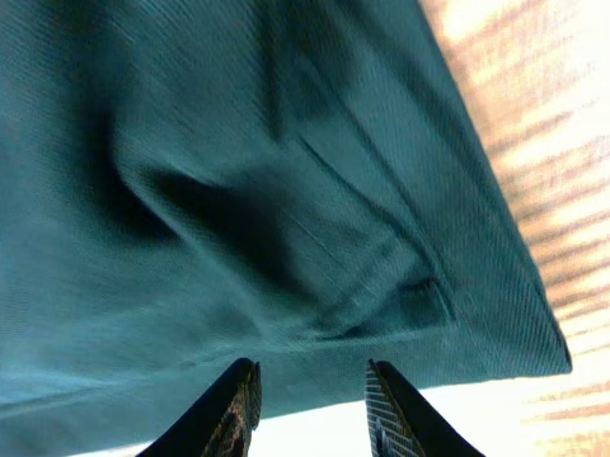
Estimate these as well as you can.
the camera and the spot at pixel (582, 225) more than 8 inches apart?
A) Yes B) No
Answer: B
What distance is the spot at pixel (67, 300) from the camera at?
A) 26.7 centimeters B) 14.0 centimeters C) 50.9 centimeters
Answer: B
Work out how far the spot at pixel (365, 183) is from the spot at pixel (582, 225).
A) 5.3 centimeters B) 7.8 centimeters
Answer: A
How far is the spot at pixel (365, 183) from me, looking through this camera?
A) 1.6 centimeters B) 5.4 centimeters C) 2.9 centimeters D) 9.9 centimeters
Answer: D
